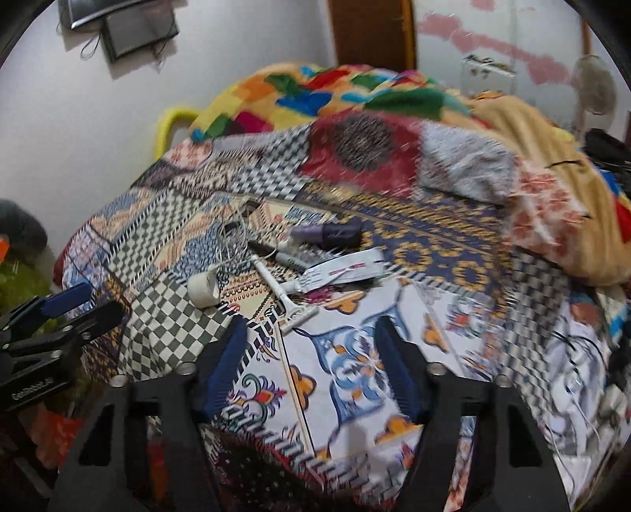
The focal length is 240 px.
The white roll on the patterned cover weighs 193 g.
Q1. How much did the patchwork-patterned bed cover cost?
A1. Can't tell from the photo.

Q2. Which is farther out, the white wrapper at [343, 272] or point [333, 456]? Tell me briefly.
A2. The white wrapper at [343, 272] is deeper.

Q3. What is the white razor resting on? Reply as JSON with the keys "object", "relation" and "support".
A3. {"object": "white razor", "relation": "on", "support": "patchwork-patterned cover"}

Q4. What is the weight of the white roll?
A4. The white roll weighs 193 g.

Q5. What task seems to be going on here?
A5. A gripper seems to be about to pick up or sort small items lying on a patterned cover.

